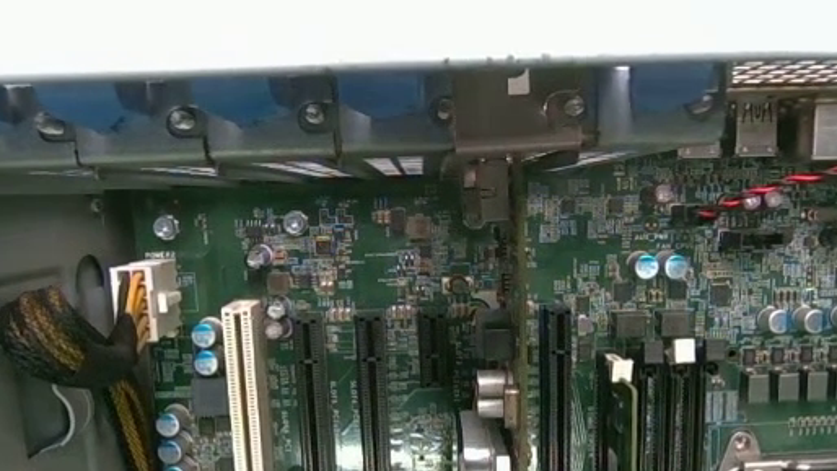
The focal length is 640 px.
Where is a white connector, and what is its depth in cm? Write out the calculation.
Location: (160, 269)
Opposite edges: (140, 260), (153, 341)
Apparent span = sqrt((153 - 140)^2 + (341 - 260)^2) = 82 px
Physical span ≈ 2.4 cm
Depth = focal length * physical span / apparent span = 640 * 2.4 / 82 = 18.7 cm
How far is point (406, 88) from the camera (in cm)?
8.7
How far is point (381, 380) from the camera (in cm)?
21.7
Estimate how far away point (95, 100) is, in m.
0.086
